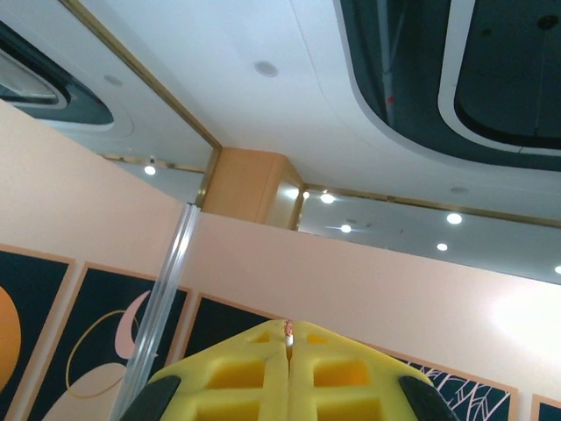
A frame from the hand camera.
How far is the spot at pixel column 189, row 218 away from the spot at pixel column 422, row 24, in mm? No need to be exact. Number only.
1514
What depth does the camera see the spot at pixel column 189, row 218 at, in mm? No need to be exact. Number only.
903
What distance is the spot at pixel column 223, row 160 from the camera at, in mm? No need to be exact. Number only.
3432
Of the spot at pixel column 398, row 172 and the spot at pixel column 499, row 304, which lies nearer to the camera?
spot at pixel column 499, row 304
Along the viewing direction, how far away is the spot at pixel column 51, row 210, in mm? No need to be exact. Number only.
587
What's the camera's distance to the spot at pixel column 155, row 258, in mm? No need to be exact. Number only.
849
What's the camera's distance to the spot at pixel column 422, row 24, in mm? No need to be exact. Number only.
1662
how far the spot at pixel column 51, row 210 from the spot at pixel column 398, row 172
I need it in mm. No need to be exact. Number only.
2762
